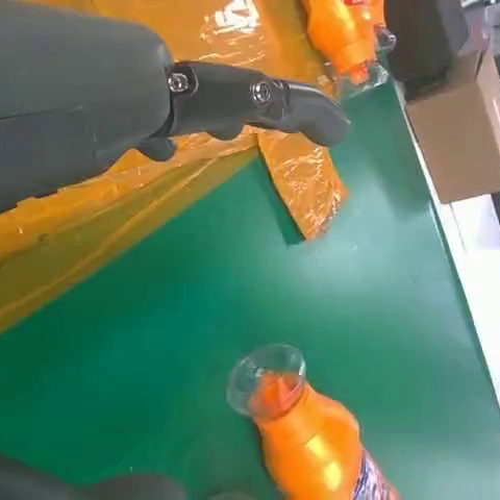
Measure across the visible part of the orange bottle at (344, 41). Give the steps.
Physical size ≈ 7.3 cm
Endpoints: (313, 41), (375, 41)
Size in pixels = 375 - 313 = 62 px
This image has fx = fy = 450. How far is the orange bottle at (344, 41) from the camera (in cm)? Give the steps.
Distance from the camera = focal length · physical size / size in pixels = 450 · 7.3 / 62 = 53.0 cm
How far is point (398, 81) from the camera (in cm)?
76.5
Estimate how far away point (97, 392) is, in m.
0.253
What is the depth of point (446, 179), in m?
0.804
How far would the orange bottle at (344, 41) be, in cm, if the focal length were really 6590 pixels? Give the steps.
Distance from the camera = focal length · physical size / size in pixels = 6590 · 7.3 / 62 = 775.9 cm
